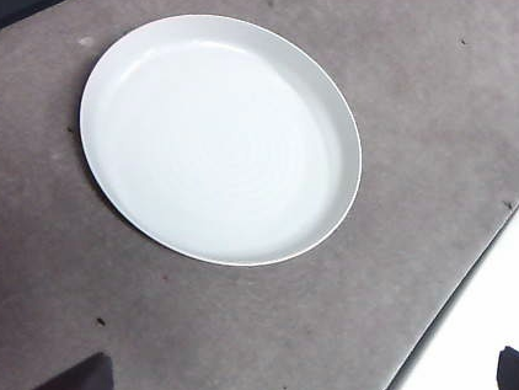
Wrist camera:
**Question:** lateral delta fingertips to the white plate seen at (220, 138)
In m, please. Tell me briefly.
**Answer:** Roughly 0.06 metres to the left.

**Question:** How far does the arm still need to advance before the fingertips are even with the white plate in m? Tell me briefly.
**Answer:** The white plate: 0.28 metres.

